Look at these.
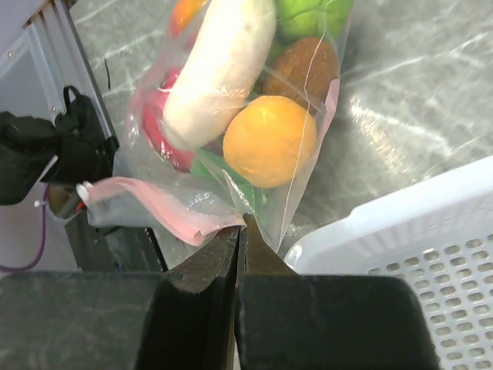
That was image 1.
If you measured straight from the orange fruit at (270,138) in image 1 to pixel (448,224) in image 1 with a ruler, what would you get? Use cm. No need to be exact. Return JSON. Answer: {"answer_cm": 17}
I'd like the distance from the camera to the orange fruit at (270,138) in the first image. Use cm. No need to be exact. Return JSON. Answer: {"answer_cm": 19}
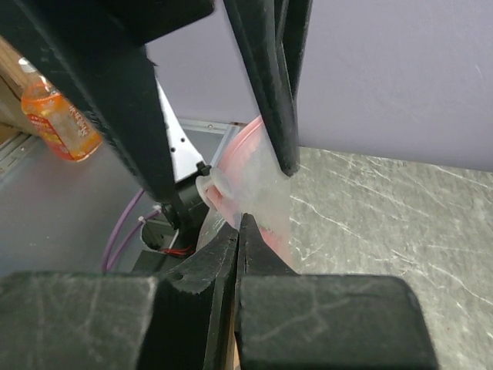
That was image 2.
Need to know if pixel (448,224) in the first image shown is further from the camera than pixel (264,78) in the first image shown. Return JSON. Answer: {"answer": true}
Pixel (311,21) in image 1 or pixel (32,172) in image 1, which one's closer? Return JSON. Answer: {"answer": "pixel (311,21) in image 1"}
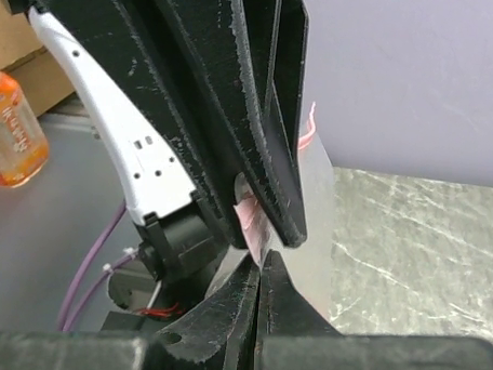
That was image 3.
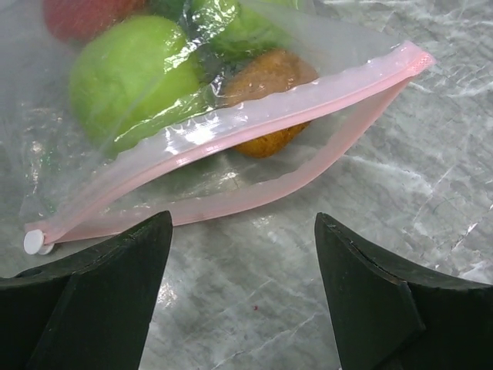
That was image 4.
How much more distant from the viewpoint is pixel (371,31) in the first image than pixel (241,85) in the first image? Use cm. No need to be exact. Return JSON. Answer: {"answer_cm": 9}
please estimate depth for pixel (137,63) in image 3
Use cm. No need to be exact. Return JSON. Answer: {"answer_cm": 10}
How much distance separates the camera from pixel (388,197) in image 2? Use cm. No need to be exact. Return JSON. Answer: {"answer_cm": 54}
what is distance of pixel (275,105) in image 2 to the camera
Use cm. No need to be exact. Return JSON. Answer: {"answer_cm": 9}
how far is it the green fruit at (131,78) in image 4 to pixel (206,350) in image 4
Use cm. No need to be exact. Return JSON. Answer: {"answer_cm": 16}
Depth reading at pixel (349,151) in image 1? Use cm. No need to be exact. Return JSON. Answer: {"answer_cm": 29}
